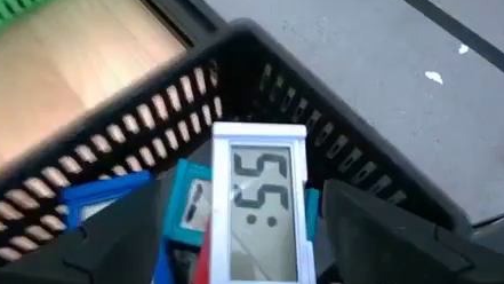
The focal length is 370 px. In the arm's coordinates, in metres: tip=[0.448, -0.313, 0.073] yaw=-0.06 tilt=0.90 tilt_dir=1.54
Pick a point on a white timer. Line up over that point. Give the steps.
White timer: pixel (256, 208)
Spot straight below the gripper: (238, 216)
Error right in the picture ≈ 0.006 m
Error up in the picture ≈ 0.002 m
Picture right, in the arm's axes = (cos(yaw), sin(yaw)) = (cos(-0.06), sin(-0.06)) = (0.998, -0.060)
Picture up, in the arm's axes = (-sin(yaw), cos(yaw)) = (0.060, 0.998)
Move = error right × picture right + error up × picture up = 0.006 × (0.998, -0.060) + 0.002 × (0.060, 0.998) = (0.006, 0.002) m
Target = tip + move = (0.448, -0.313) + (0.006, 0.002) = (0.454, -0.311) m
Distance to move = √(0.006² + 0.002²) = 0.006 m
Lined up already (within 0.02 m)? 0.006 < 0.02, so yes
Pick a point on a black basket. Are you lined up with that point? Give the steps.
Black basket: pixel (170, 105)
Spot straight below the gripper: (238, 216)
Error right in the picture ≈ -0.026 m
Error up in the picture ≈ 0.047 m
Picture right, in the arm's axes = (cos(yaw), sin(yaw)) = (cos(-0.06), sin(-0.06)) = (0.998, -0.060)
Picture up, in the arm's axes = (-sin(yaw), cos(yaw)) = (0.060, 0.998)
Move = error right × picture right + error up × picture up = -0.026 × (0.998, -0.060) + 0.047 × (0.060, 0.998) = (-0.023, 0.048) m
Target = tip + move = (0.448, -0.313) + (-0.023, 0.048) = (0.425, -0.265) m
Distance to move = √((-0.023)² + 0.048²) = 0.053 m
Lined up (within 0.02 m)? 0.053 ≥ 0.02, so no
